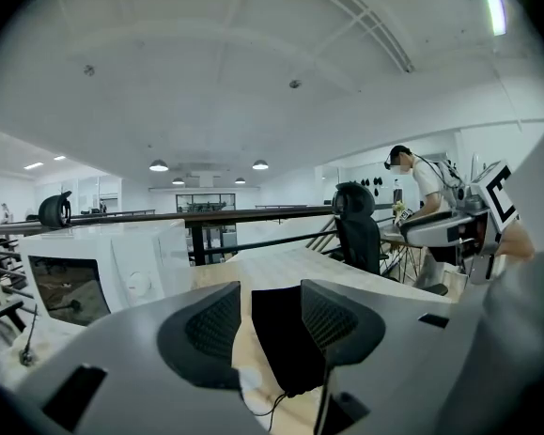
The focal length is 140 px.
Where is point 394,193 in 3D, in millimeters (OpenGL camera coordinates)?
(2193, 424, -2080)

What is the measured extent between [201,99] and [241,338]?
3639 mm

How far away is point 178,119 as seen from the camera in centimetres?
261.5

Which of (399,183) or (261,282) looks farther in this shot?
(399,183)

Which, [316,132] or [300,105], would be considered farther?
[316,132]

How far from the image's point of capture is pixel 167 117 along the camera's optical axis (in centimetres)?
242.8

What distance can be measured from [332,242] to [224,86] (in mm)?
3937

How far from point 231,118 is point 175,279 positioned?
3.90m

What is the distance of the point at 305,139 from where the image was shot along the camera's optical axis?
361.6 cm

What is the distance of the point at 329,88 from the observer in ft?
7.28

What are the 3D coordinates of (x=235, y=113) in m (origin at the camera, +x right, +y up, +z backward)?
(-0.870, 2.498, -2.867)

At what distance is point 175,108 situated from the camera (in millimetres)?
2248

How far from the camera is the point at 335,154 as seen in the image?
9.820ft

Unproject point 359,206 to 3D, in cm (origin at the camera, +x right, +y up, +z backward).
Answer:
(39.0, 4.9, -57.7)

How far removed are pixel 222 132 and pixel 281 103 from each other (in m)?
1.82

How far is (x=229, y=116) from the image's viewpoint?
293.4 cm

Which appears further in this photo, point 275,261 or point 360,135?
point 360,135

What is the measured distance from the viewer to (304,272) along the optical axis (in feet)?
1.89

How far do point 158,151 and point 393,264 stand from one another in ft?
21.50

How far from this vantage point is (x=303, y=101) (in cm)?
266.0

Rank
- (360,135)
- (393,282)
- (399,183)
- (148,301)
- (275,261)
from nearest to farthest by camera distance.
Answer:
(148,301) < (393,282) < (275,261) < (399,183) < (360,135)

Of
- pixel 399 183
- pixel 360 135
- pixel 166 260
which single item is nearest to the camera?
pixel 166 260

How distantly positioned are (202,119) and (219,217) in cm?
348.7
